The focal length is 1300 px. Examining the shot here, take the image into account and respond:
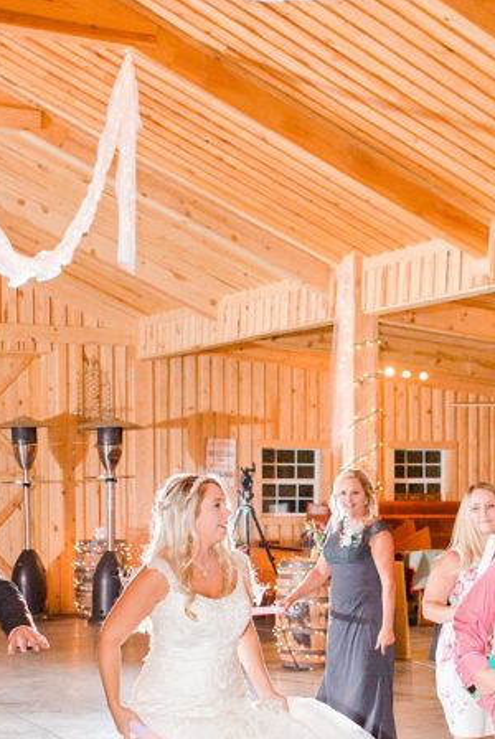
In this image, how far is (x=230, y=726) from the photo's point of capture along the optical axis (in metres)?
4.12

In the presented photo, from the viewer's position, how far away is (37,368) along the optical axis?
14.6m

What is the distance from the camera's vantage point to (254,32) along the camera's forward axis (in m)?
7.48

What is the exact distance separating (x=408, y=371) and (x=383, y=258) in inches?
202

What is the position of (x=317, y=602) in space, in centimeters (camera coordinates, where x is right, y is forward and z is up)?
(57, 1057, -190)

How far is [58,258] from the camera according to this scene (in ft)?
22.2

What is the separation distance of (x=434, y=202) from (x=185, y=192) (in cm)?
294

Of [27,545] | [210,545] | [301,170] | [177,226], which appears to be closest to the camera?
[210,545]

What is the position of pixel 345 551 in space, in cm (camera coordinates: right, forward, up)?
(46, 616, -86)

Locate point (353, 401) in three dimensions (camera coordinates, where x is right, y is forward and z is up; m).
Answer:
(0.84, 10.30, -0.25)

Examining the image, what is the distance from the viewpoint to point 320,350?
15.5 m

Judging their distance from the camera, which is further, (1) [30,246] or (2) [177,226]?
(1) [30,246]

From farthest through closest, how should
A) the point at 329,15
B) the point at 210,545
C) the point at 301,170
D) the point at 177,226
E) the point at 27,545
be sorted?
1. the point at 27,545
2. the point at 177,226
3. the point at 301,170
4. the point at 329,15
5. the point at 210,545

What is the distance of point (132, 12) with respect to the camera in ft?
25.3

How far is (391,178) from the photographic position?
8.58 meters

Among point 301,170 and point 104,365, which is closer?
point 301,170

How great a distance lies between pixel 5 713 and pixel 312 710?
15.3 ft

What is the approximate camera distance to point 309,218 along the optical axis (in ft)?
33.6

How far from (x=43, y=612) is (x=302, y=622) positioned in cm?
439

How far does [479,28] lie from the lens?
620cm

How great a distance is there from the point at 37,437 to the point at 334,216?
17.3 ft

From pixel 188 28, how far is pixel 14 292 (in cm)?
712

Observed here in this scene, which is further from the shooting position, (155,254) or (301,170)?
(155,254)
